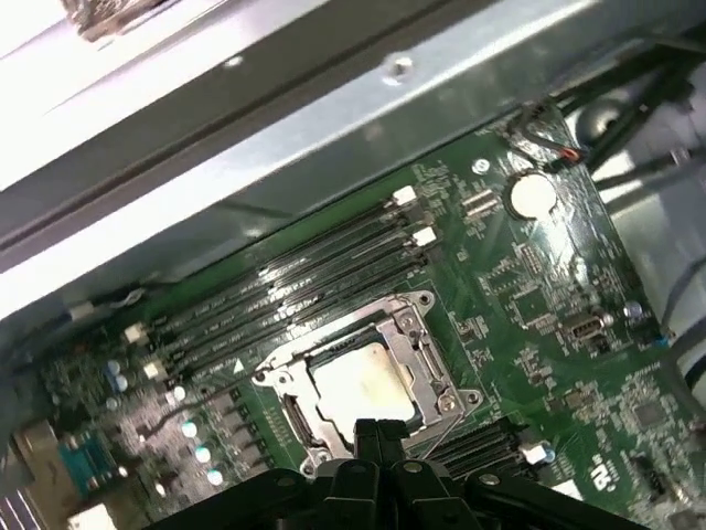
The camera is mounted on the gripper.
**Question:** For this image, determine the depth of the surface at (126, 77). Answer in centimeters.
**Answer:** approximately 25 cm

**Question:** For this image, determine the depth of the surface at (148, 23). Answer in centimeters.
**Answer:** approximately 24 cm

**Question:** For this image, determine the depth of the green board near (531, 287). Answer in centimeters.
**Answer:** approximately 22 cm

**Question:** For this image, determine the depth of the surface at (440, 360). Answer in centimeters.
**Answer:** approximately 22 cm

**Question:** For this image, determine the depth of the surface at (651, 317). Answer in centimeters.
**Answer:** approximately 21 cm

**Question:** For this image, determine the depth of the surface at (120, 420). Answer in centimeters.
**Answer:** approximately 24 cm

